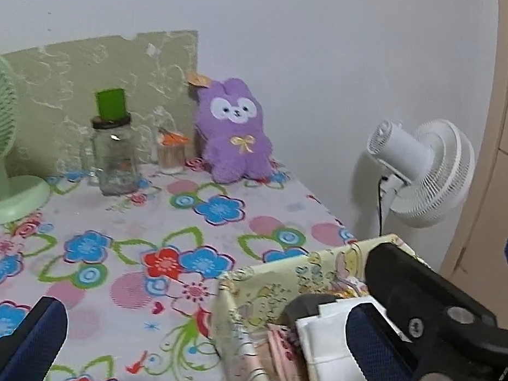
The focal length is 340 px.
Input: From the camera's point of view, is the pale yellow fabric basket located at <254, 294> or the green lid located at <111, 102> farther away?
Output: The green lid.
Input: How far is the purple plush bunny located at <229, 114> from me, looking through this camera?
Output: 62.9 centimeters.
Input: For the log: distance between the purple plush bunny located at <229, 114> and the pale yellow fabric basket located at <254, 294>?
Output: 42.6 centimeters.
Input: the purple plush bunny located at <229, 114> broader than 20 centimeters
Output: No.
